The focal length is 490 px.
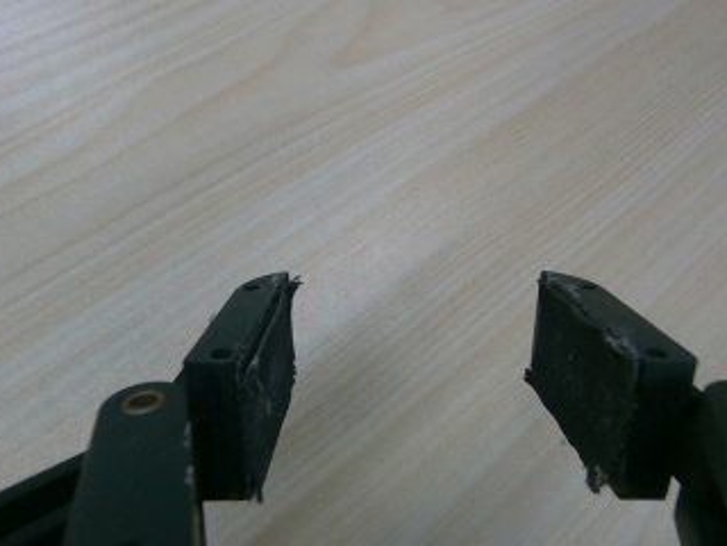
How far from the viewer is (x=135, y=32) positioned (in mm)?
164

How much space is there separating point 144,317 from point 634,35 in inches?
8.60

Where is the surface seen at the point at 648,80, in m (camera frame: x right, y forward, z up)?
(0.115, 0.195, 0.078)

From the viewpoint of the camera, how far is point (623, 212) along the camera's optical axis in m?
0.17

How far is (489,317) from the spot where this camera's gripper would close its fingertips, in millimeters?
39

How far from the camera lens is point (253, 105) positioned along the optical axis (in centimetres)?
15.9

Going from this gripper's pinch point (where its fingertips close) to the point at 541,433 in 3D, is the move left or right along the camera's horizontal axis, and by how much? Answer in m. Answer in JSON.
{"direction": "right", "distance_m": 0.036}

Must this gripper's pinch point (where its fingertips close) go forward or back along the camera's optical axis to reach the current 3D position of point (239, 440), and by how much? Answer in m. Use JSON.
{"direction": "back", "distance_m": 0.044}

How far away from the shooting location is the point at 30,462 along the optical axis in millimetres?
113

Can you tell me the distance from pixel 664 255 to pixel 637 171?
3.4cm

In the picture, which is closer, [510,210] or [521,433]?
[521,433]

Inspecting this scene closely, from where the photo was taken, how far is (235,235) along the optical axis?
140 mm

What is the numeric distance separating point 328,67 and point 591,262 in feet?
0.36

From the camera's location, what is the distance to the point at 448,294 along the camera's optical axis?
14.4cm

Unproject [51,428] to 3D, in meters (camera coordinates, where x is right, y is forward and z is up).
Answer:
(-0.073, 0.116, -0.037)

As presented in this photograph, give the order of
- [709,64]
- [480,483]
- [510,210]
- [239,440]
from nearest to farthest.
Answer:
1. [239,440]
2. [480,483]
3. [510,210]
4. [709,64]

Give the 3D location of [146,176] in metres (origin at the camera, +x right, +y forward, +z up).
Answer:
(-0.063, 0.143, 0.028)

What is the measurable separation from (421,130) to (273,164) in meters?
0.05

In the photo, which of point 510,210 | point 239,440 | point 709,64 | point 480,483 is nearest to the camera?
point 239,440

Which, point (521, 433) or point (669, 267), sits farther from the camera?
point (669, 267)

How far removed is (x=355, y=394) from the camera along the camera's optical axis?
129 mm

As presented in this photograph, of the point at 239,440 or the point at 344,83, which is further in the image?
the point at 344,83

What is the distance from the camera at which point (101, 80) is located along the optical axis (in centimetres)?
15.4

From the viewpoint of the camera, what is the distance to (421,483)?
12.4cm

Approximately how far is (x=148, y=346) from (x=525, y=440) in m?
0.10

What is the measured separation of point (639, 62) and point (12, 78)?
0.743 ft

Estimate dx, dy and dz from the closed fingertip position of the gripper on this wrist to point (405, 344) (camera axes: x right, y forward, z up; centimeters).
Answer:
(-0.1, 2.4, -1.3)
